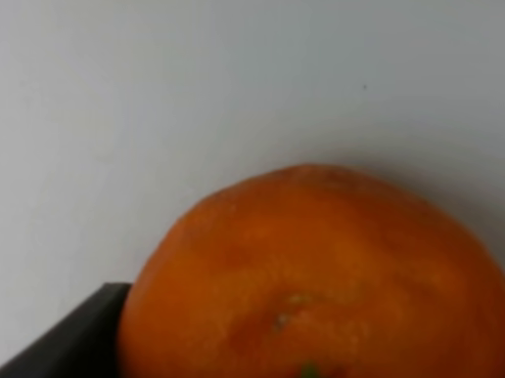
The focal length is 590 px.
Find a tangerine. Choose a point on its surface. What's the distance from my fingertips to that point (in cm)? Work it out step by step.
Where the fingertips would meet: pixel (322, 311), depth ≈ 12.0 cm
Tangerine: pixel (321, 284), depth ≈ 8.6 cm
Forward = object depth - fingertip depth = 8.6 - 12.0 = -3.4 cm
Right of the fingertips ≈ -0.1 cm
Down from the fingertips ≈ -1.2 cm
Straight-line distance = √(forward² + right² + down²) = √((-3.4)² + (-0.1)² + (-1.2)²) = 3.6 cm
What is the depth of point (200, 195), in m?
0.146
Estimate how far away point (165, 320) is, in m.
0.090
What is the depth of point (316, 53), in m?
0.146
